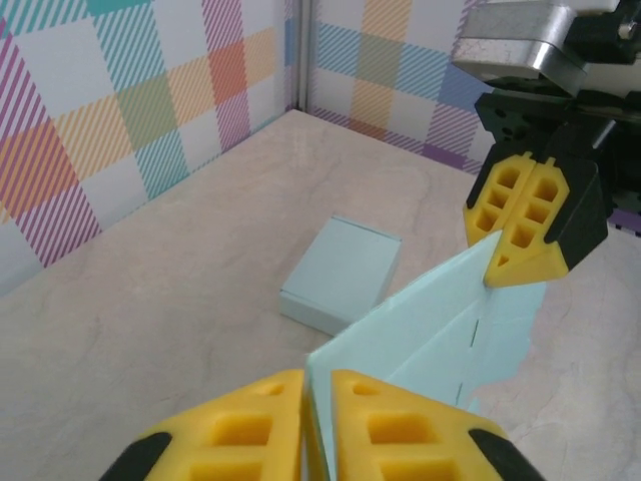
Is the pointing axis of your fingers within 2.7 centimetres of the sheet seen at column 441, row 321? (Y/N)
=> N.
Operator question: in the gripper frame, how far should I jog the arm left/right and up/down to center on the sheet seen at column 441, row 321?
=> Right: 5.3 centimetres; down: 3.1 centimetres.
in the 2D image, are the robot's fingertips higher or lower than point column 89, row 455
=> Higher.
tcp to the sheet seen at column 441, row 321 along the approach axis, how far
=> About 6.7 centimetres.
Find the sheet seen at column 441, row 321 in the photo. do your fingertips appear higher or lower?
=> Lower.
